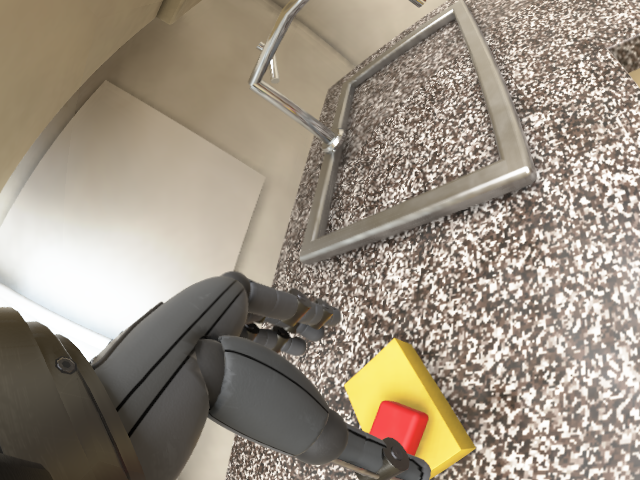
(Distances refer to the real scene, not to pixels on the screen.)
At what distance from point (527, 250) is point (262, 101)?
108.1 centimetres

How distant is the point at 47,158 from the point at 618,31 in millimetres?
1154

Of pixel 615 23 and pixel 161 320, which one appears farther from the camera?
pixel 615 23

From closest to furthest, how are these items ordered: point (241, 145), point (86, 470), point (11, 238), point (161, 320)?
point (86, 470)
point (161, 320)
point (11, 238)
point (241, 145)

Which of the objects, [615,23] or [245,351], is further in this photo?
[615,23]

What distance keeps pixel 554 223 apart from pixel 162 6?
93.3 centimetres

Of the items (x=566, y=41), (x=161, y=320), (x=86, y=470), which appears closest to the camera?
(x=86, y=470)

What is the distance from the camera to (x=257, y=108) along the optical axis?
1109 millimetres

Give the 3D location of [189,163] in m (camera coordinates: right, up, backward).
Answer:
(-0.370, 0.217, -0.859)

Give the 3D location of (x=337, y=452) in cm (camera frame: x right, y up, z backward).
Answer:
(0.5, -6.0, -7.9)

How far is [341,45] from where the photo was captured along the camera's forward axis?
1.565 meters

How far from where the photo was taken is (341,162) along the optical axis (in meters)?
0.726

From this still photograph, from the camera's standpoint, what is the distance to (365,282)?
0.484m

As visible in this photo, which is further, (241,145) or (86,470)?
(241,145)

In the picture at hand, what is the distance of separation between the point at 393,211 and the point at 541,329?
0.875ft

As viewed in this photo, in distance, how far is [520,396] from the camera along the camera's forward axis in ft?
0.778

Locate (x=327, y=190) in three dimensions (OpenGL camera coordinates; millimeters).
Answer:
(16, 103, -672)

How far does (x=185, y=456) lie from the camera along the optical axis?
55 millimetres

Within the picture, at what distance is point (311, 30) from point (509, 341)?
1.758 m

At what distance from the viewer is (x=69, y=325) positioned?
1.651 feet

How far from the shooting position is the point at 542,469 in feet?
0.602

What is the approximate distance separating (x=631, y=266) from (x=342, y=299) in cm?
40.0

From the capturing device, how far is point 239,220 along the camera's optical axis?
3.021ft
